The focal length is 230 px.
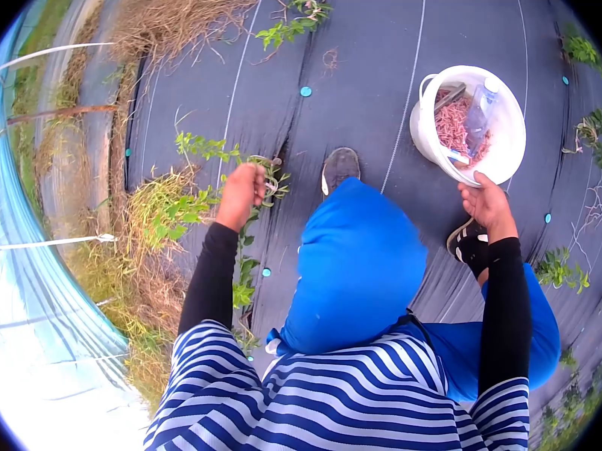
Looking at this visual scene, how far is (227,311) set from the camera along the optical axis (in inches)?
14.38

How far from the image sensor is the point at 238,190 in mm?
372

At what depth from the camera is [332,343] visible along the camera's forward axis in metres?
0.291

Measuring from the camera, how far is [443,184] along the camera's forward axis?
567mm

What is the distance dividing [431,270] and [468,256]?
163 mm

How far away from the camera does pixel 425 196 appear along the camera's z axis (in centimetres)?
59.7

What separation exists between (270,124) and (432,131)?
1.407 feet

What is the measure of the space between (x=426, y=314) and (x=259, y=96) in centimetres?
87.4

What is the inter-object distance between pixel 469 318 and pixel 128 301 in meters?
1.561

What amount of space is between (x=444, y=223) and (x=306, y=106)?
52.0 cm

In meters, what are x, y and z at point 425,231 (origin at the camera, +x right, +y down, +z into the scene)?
(0.377, 0.016, 0.627)

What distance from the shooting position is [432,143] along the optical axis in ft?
1.219

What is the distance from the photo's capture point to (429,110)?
0.337 m

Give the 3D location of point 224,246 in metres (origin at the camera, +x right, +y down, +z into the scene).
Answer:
(-0.124, 0.034, 0.360)

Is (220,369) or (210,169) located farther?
(210,169)

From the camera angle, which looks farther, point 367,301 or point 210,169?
point 210,169

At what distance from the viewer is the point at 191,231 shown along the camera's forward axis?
2.580ft

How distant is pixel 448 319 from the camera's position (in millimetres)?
629

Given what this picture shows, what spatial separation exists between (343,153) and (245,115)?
302 millimetres

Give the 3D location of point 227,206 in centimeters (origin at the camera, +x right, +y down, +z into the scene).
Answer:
(-12.0, -3.1, 36.3)
